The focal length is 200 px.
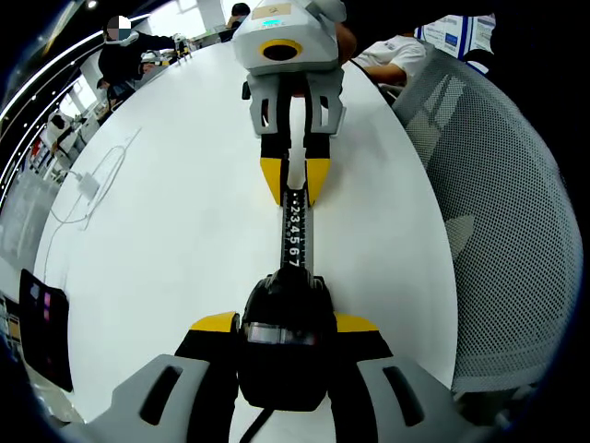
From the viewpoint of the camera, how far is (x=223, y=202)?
21.1 centimetres

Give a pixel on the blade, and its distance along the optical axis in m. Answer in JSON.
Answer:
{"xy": [292, 236], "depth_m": 0.179}

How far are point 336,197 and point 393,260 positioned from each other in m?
0.087

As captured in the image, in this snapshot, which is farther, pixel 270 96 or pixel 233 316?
pixel 270 96

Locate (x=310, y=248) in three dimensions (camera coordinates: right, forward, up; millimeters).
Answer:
(18, 176, -22)

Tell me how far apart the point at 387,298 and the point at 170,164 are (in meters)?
0.341

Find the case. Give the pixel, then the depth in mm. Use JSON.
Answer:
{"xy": [285, 337], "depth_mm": 73}

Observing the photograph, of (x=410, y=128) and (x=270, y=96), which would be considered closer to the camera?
(x=270, y=96)

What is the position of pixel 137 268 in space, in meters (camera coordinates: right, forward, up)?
(-0.189, 0.184, -0.054)

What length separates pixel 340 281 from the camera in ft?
0.535

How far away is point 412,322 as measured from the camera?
0.137m

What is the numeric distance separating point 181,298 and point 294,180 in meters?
0.177

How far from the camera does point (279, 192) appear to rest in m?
0.187

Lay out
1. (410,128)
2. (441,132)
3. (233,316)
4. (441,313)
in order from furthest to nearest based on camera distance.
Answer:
(410,128)
(441,132)
(441,313)
(233,316)

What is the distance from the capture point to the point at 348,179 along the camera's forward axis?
0.689 ft

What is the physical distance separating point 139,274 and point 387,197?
305mm

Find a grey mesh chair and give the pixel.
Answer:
(498, 230)

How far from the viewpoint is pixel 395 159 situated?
21.9cm

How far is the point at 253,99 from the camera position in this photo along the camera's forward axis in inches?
6.09

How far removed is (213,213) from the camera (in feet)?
0.677
